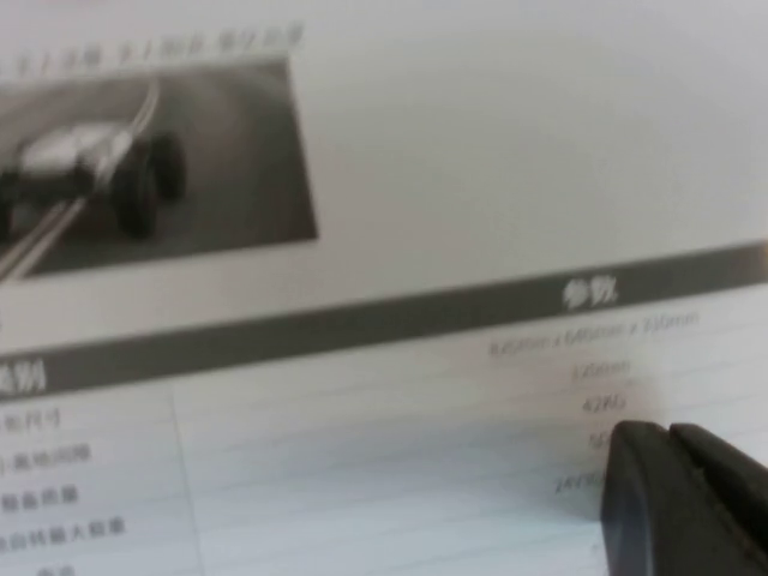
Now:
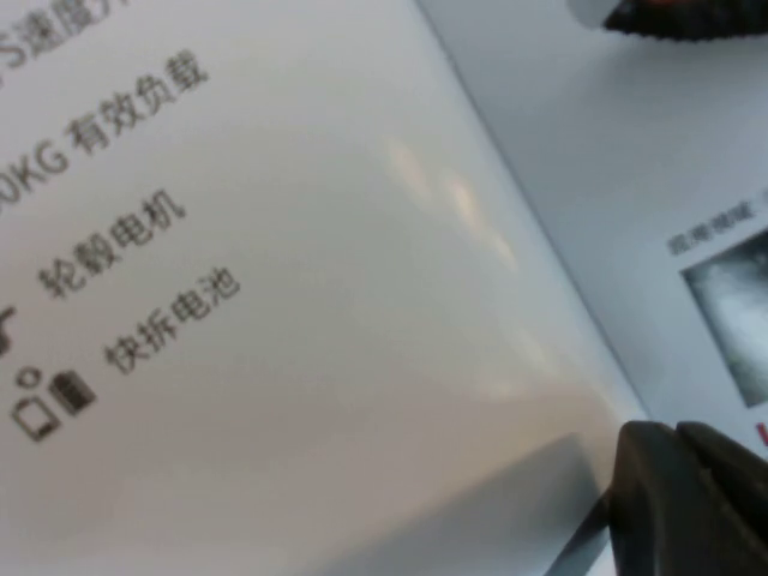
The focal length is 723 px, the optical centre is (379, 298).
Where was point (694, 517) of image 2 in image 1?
on the gripper
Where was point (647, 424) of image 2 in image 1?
on the gripper
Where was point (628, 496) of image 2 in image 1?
on the gripper
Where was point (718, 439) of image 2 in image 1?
on the gripper
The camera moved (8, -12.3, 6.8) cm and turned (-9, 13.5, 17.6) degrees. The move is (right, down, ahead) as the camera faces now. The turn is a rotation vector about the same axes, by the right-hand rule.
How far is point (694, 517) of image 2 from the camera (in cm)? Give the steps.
Same point in image 1: it moves with the camera, so can't triangulate
Depth by eye ~ 8.3 cm
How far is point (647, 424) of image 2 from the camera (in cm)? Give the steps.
Same point in image 1: it moves with the camera, so can't triangulate
Depth by eye ~ 11.2 cm
